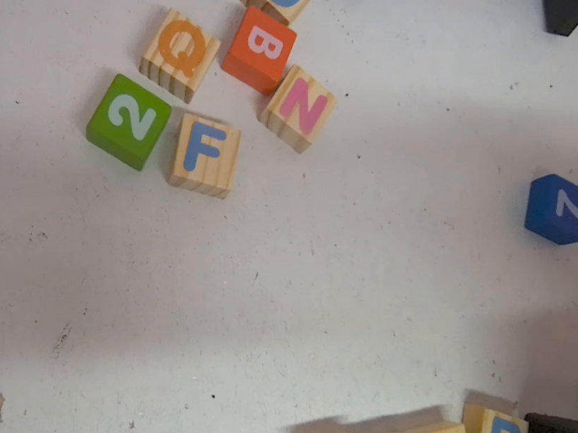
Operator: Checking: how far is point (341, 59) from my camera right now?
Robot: 288 mm
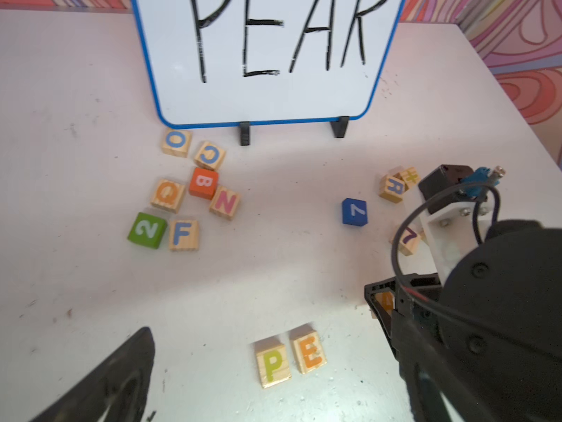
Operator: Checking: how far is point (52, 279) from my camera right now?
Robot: 221 mm
